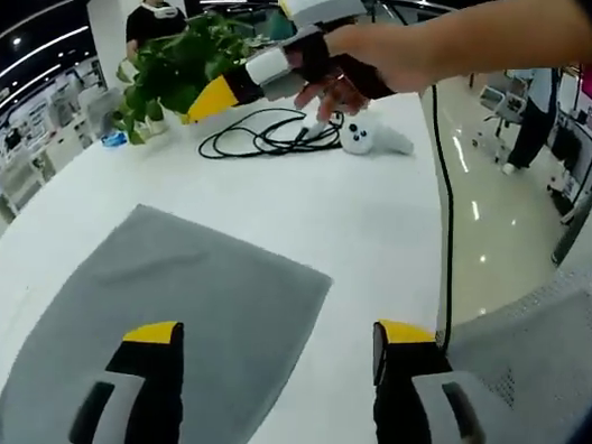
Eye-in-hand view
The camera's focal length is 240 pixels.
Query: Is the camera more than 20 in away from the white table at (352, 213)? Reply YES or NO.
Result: NO
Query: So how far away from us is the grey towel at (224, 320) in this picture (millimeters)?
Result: 211 mm
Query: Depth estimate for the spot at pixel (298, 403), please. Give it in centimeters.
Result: 15.3 cm
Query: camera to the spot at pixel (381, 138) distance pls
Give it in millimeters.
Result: 378 mm
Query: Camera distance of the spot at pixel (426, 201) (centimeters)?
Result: 30.7 cm
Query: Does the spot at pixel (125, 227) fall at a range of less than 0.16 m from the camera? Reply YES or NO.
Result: NO
